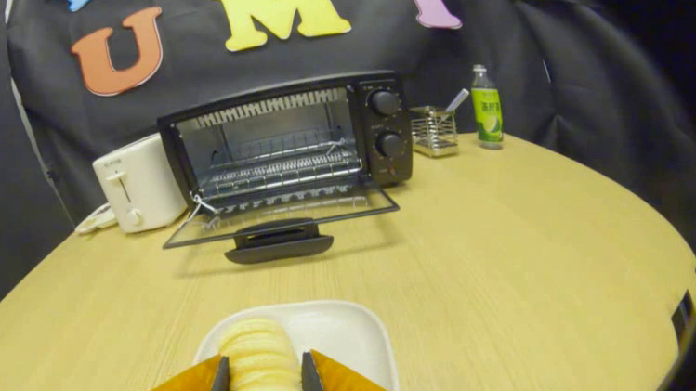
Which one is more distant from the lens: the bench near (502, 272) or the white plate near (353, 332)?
the bench

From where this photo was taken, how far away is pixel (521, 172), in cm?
48.6 cm

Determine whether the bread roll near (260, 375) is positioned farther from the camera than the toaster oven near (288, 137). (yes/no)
no

